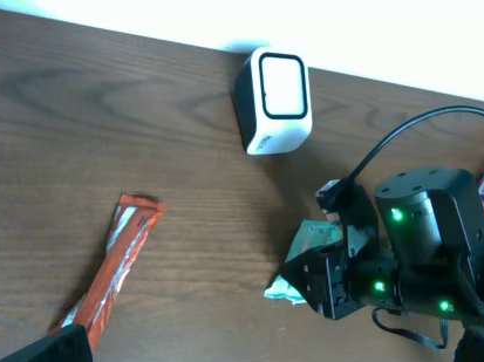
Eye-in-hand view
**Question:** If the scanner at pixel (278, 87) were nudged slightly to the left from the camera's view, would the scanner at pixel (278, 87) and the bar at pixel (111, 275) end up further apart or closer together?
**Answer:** closer together

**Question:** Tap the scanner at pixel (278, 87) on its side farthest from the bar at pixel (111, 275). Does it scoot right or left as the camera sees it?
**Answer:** left

